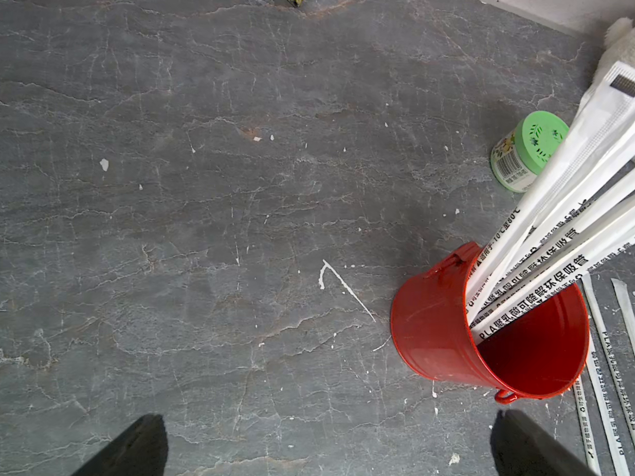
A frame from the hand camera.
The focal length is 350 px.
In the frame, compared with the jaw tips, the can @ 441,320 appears higher.
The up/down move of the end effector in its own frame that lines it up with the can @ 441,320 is 62 mm down.
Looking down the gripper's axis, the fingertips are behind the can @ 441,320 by 124 mm.
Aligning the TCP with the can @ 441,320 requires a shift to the right.
